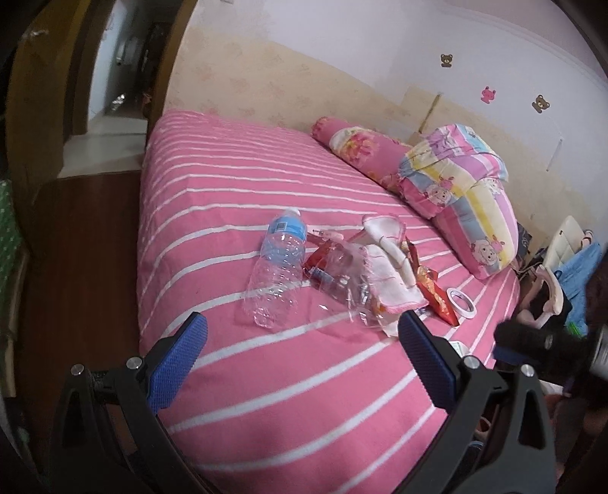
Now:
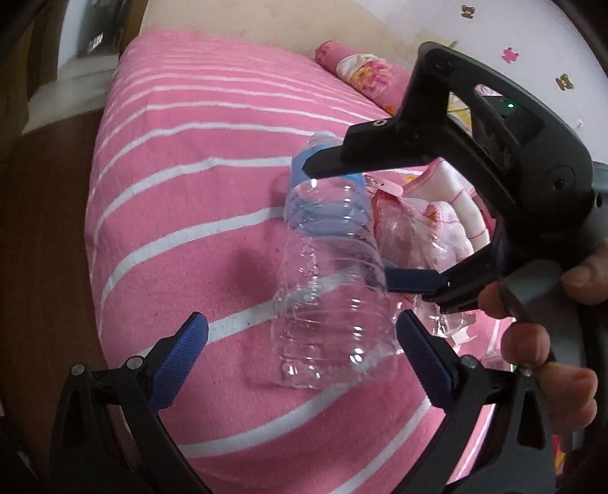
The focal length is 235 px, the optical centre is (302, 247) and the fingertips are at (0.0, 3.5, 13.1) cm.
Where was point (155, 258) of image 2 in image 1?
[197, 270]
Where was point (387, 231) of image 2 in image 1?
[332, 262]
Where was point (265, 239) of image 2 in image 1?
[252, 265]
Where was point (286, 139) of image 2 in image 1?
[273, 213]
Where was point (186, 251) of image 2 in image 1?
[213, 268]
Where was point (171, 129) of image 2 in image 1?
[204, 206]
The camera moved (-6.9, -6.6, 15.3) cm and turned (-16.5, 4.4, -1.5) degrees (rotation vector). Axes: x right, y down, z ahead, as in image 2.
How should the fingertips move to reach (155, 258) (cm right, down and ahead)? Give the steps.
Same point in image 1: (197, 270)
Lens distortion: noticeable, but triangulation still works here
With the camera's turn undone = (197, 270) rotated by (16.5, -4.4, 1.5) degrees = (173, 198)
Disparity in y = 198 - 258 = -60 px
Pixels from centre = 198 - 247 = -49 px
Depth = (focal length * move down - pixels from centre * move ahead) / disparity = (235 * (-6.6) - (-49) * 15.3) / (-60) = (-1551 - (-749.7)) / (-60) = -801.3 / (-60) = 13.4 cm
Right of the camera: about -9.8 cm
Down from the camera: about 0.7 cm
Offset = (right, down, depth) - fingertips = (-9.8, 0.7, 13.4) - (0.0, 3.5, 13.1) = (-9.8, -2.8, 0.3) cm
Between the fingers? no
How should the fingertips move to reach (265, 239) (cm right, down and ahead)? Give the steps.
Same point in image 1: (252, 265)
Lens distortion: small
With the camera's turn undone = (252, 265) rotated by (16.5, -4.4, 1.5) degrees = (232, 195)
Disparity in y = 195 - 239 = -44 px
Pixels from centre = 195 - 247 = -52 px
Depth = (focal length * move down - pixels from centre * move ahead) / disparity = (235 * (-6.6) - (-52) * 15.3) / (-44) = (-1551 - (-795.6)) / (-44) = -755.4 / (-44) = 17.2 cm
Right of the camera = (x - centre x) * depth / focal length = (265 - 302) * 17.2 / 235 = -2.7 cm
Down from the camera = (y - centre y) * depth / focal length = (239 - 247) * 17.2 / 235 = -0.6 cm
Offset = (right, down, depth) - fingertips = (-2.7, -0.6, 17.2) - (0.0, 3.5, 13.1) = (-2.7, -4.1, 4.1) cm
Between the fingers? no
